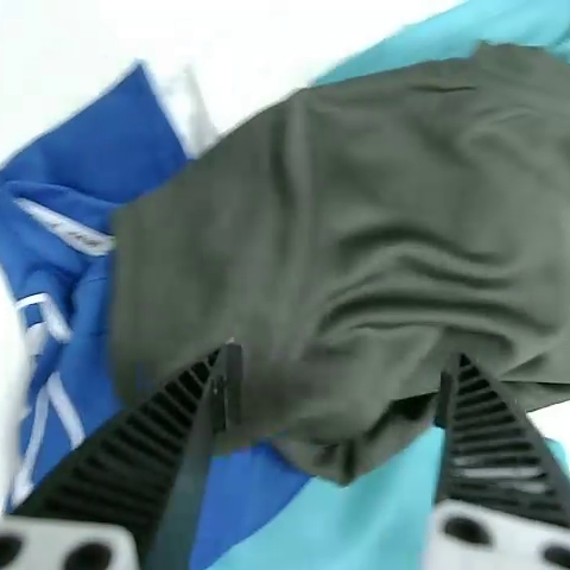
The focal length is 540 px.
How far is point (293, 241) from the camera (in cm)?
22.9
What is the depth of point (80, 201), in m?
0.250
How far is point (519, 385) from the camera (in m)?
0.228
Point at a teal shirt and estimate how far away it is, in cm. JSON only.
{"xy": [388, 527], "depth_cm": 24.8}
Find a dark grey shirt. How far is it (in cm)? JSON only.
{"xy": [365, 238], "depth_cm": 22.4}
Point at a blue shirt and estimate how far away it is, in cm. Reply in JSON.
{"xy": [69, 227], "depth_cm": 25.4}
